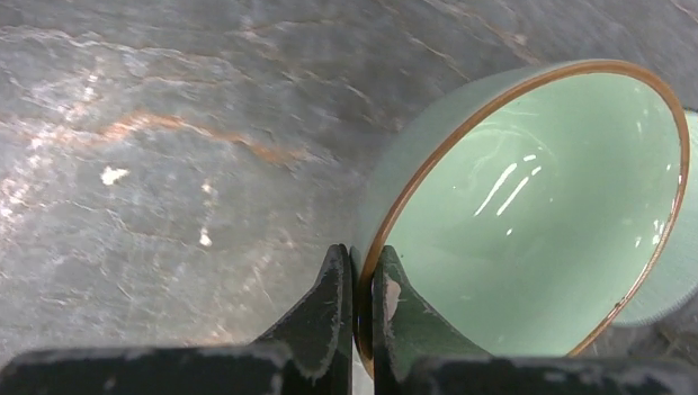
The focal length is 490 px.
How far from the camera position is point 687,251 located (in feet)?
0.83

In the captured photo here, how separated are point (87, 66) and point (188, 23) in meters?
0.04

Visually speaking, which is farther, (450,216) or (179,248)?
(179,248)

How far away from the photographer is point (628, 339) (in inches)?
13.10

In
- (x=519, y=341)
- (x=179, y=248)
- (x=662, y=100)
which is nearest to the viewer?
(x=662, y=100)

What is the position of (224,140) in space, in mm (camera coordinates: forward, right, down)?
(219, -55, -25)

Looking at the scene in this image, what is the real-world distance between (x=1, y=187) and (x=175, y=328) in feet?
0.31

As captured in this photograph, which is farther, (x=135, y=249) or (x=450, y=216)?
(x=135, y=249)

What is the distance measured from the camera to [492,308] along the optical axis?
0.18 m

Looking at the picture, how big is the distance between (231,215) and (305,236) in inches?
1.48

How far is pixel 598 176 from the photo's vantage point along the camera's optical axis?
163 millimetres

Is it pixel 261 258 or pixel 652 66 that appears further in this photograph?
pixel 652 66

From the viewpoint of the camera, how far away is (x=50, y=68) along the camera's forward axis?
0.632 ft

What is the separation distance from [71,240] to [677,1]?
33.9 cm

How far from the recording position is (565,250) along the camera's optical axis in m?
0.18

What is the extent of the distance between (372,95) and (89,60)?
0.12 meters

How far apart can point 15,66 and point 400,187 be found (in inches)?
6.53

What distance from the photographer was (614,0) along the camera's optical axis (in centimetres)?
25.7

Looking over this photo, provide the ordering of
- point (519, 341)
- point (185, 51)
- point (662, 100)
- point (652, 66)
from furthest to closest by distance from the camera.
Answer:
1. point (652, 66)
2. point (185, 51)
3. point (519, 341)
4. point (662, 100)

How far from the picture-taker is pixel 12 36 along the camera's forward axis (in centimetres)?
18.7

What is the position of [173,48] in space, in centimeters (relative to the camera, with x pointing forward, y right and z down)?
(20.3, -7.2, -6.1)

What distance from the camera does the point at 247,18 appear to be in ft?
0.68

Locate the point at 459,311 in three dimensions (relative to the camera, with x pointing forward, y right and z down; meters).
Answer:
(0.175, 0.040, 0.041)
